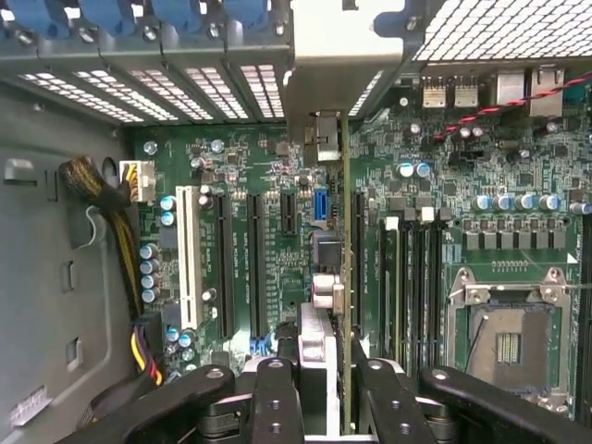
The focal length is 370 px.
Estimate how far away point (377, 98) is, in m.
0.177
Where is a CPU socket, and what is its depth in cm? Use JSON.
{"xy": [504, 342], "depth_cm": 22.8}
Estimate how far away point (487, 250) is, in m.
0.225
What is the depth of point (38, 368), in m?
0.153
